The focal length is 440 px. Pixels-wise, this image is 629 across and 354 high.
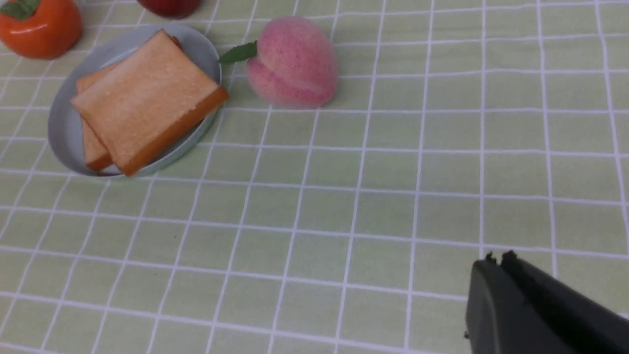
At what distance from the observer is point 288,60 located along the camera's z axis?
36.0 cm

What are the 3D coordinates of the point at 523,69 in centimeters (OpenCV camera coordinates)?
(17.1, -10.0, 38.6)

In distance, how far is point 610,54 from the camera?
37.4 cm

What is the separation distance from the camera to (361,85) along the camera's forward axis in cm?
41.5

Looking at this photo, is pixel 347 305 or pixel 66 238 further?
pixel 66 238

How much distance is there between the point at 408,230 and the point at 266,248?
114mm

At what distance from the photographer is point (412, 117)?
15.24 inches

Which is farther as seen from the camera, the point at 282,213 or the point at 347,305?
the point at 282,213

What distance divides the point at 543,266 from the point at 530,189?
0.059 meters

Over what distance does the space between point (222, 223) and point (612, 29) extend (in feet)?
1.225

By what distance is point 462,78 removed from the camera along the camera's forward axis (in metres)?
0.394

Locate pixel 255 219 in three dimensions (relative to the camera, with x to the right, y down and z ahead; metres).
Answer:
(-0.058, 0.029, 0.373)

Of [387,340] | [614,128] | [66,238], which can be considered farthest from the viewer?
[66,238]

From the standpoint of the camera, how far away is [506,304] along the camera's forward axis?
3.48 inches

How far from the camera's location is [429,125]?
38.0 centimetres

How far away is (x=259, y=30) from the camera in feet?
1.557

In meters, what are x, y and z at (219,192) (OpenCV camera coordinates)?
(-0.092, 0.007, 0.393)

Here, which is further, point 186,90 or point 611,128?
point 186,90

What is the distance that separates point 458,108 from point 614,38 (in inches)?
5.73

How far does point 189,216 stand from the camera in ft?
1.273

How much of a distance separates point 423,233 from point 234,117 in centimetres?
21.1

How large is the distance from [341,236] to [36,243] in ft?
0.930

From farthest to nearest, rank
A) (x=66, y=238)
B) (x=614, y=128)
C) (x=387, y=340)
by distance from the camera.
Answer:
(x=66, y=238)
(x=614, y=128)
(x=387, y=340)
